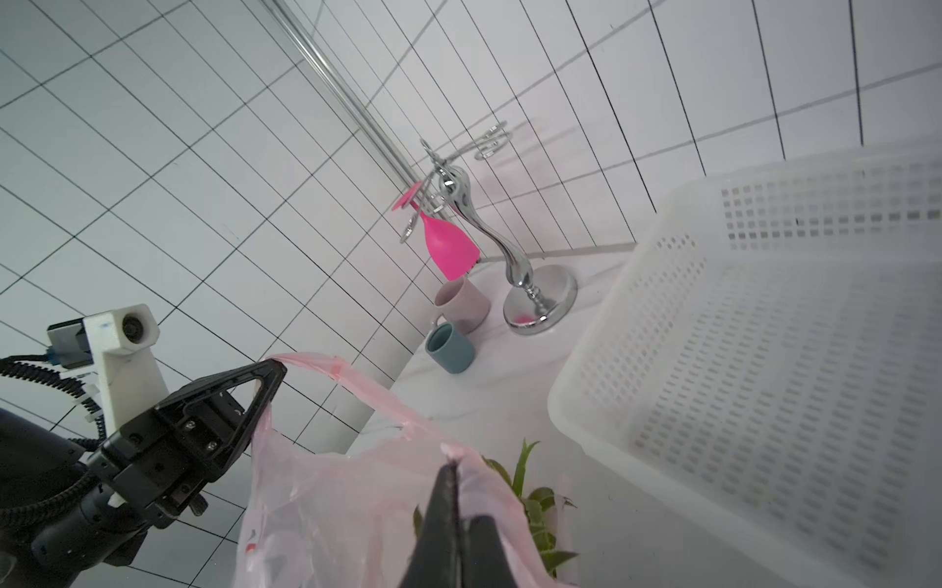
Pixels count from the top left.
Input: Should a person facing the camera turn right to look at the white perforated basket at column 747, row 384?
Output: no
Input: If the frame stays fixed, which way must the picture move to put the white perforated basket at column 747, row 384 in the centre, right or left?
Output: left
